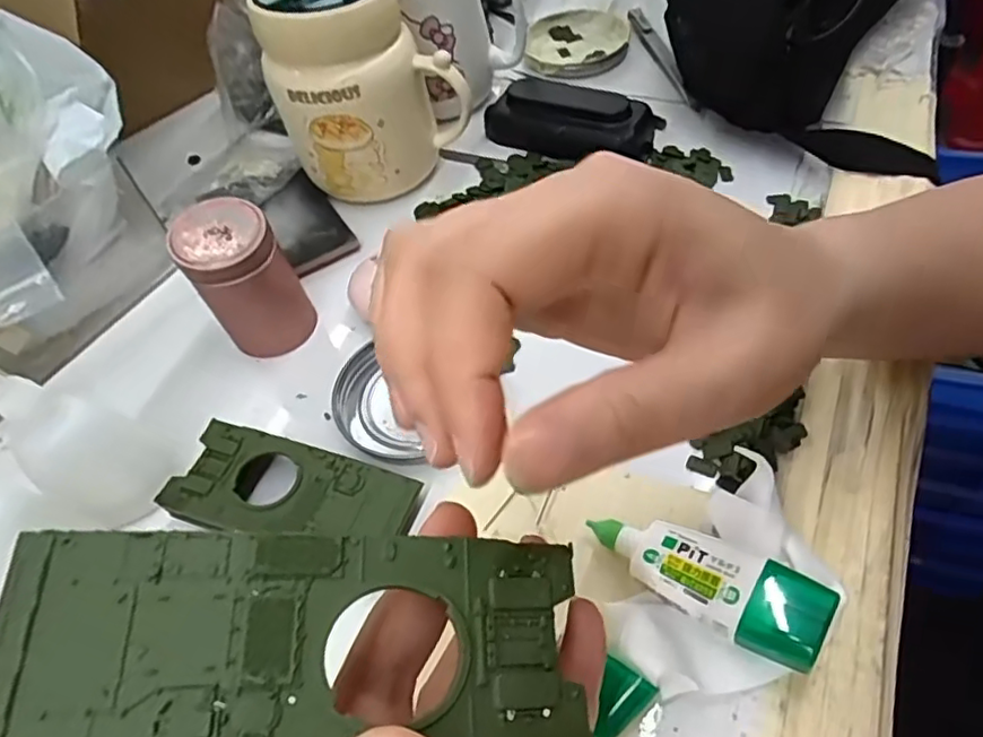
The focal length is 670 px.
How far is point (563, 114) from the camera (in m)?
0.42
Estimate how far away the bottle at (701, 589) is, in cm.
26.2
